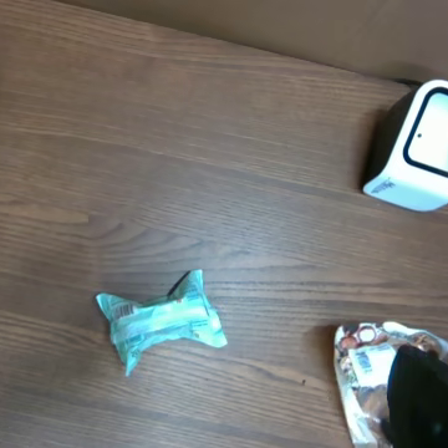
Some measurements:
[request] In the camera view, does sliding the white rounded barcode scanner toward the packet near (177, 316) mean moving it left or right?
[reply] Left.
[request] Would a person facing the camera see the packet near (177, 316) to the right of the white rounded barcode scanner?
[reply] Yes.
